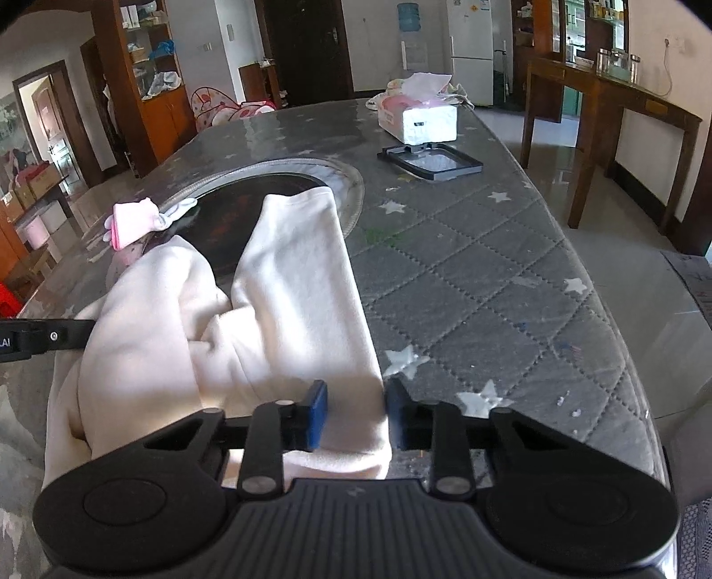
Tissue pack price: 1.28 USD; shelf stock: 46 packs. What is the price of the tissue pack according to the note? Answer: The tissue pack's price is 1.28 USD.
What depth does the camera see pixel (323, 53) at? Roughly is fine. Answer: 324 centimetres.
Pixel (260, 105) is it farther from camera than pixel (264, 45)? Answer: No.
What's the depth of the point at (136, 221) in this frame? Roughly is fine. Answer: 34 centimetres.
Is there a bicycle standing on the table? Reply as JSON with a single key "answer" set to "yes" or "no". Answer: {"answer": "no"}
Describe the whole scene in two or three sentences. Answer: A black gripper reaches over a table with a dark, quilted-looking cover decorated with pale stars, where a pale cloth lies partly bunched up. Farther along the table are a box of tissues and a flat black-framed item. Behind it is a room with a shiny tiled floor, wooden furniture, a water dispenser and a white refrigerator.
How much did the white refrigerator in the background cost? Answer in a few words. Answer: Can't tell from the photo.
From this vantage point, how far off is pixel (323, 108)? Roughly is fine. Answer: 69 centimetres.
